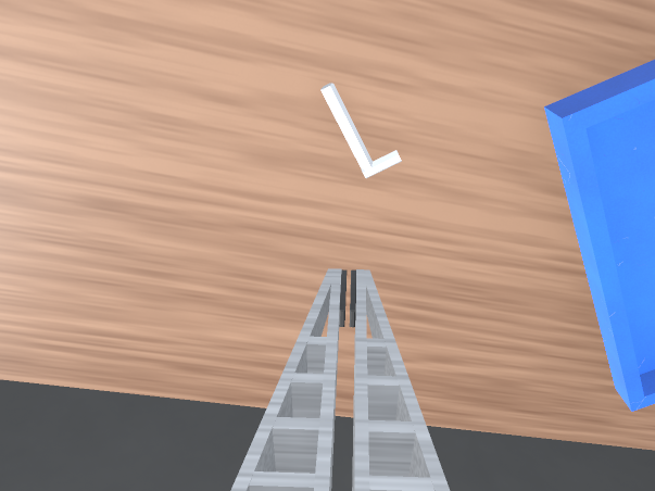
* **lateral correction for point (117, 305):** Left.
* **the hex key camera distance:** 0.199m.
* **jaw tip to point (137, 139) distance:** 0.111m.
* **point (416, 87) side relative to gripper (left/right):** Right.
